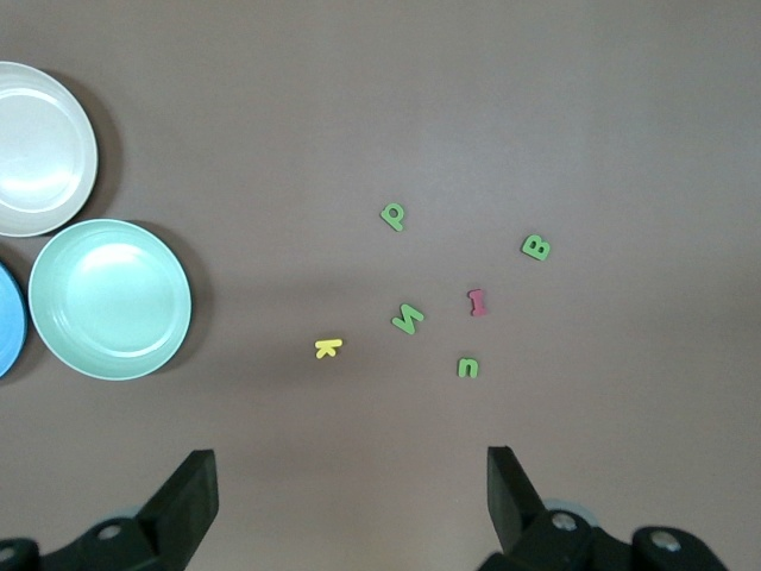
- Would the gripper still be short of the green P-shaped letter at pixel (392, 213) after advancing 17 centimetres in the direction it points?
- yep
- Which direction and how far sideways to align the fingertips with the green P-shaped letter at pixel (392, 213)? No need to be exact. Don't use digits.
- right by three centimetres
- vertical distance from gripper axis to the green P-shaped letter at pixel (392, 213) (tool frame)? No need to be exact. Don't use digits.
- up by ten centimetres
